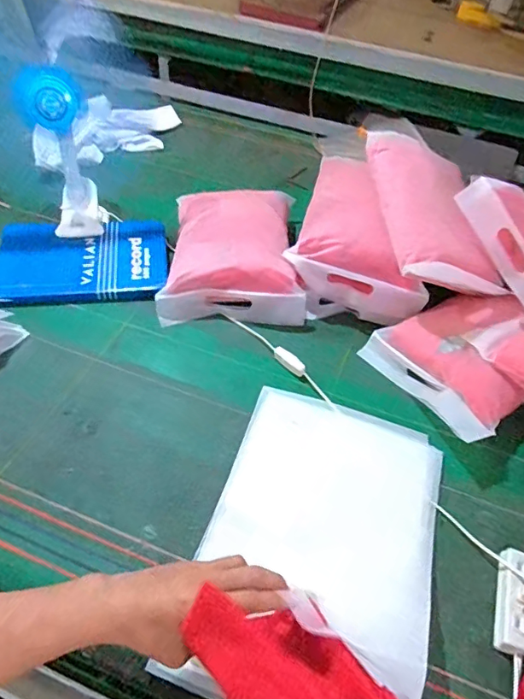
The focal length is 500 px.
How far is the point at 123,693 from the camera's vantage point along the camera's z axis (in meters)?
0.50

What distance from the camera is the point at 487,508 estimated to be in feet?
2.15

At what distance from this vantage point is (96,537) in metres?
0.60

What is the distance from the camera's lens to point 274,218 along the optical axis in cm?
92.8

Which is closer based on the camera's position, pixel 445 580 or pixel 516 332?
pixel 445 580

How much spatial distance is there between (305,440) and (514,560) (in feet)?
0.95

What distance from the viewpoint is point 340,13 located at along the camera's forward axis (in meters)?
2.04

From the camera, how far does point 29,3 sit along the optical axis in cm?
210.0

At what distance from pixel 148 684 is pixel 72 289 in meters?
0.59

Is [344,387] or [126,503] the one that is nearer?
[126,503]

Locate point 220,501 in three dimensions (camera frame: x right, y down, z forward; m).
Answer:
(-0.052, 0.189, 0.627)

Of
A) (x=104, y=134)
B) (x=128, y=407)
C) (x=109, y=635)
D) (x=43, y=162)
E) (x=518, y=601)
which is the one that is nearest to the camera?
(x=109, y=635)

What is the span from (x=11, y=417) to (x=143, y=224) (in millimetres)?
435

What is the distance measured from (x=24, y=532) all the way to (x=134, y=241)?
533 millimetres

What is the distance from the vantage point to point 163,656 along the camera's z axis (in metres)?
0.42

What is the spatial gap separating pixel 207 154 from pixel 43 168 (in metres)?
0.38

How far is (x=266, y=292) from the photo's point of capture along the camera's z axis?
2.669 feet

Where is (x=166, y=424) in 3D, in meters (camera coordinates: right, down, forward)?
(-0.131, 0.103, 0.692)

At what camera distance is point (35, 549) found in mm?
604

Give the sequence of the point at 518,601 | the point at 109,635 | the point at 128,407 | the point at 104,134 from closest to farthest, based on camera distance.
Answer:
the point at 109,635 < the point at 518,601 < the point at 128,407 < the point at 104,134

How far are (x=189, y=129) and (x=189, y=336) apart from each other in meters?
0.69

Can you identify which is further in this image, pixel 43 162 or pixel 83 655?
pixel 43 162

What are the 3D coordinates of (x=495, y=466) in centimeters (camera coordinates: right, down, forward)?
(32.7, 16.3, 70.4)
